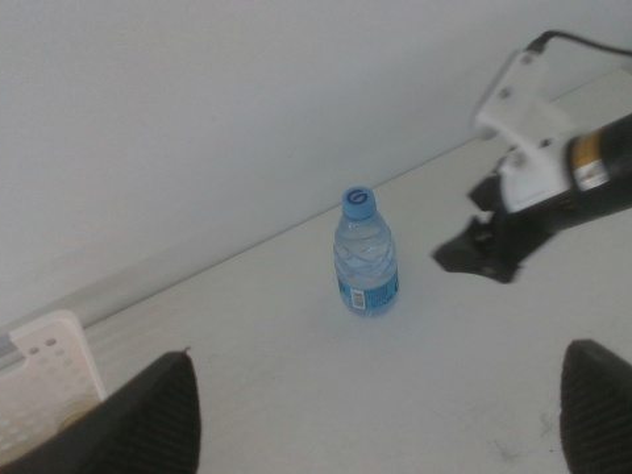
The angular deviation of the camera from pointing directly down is 41 degrees.
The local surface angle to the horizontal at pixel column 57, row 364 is 87 degrees.
